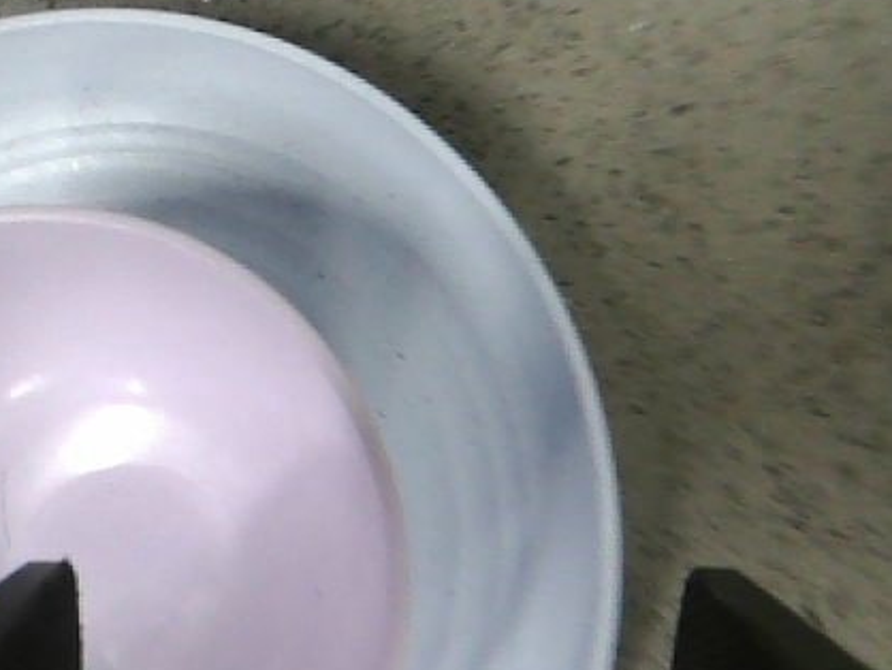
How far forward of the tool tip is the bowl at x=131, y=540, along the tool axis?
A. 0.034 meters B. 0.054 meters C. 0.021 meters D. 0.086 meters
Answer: D
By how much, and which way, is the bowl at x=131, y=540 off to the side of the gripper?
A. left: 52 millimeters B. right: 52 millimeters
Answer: A
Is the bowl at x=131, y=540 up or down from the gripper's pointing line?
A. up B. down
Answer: B
